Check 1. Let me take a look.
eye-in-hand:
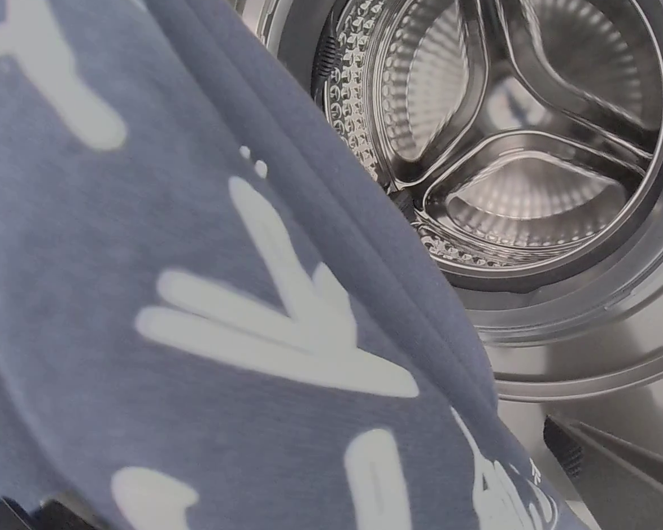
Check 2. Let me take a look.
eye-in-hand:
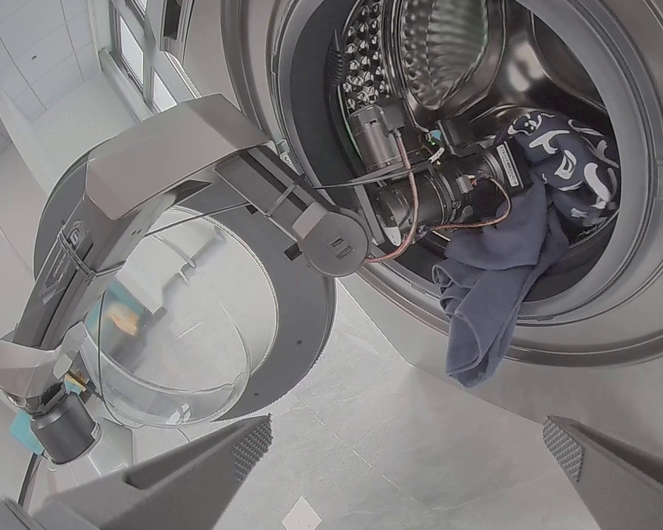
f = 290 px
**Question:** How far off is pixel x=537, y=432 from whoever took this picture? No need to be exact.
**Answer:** 37 cm

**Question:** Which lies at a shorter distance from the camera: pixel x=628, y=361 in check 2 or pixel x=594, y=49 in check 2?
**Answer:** pixel x=594, y=49 in check 2

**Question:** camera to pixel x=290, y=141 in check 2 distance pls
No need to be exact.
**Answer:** 30 cm

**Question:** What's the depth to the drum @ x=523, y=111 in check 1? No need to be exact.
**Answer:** 32 cm

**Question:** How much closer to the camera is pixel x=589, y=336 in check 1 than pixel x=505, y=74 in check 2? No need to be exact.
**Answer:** 17 cm

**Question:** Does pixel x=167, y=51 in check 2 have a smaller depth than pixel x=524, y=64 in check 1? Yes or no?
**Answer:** no

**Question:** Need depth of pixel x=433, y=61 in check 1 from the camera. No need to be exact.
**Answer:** 38 cm

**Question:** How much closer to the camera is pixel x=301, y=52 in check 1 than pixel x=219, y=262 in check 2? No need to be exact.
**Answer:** 13 cm

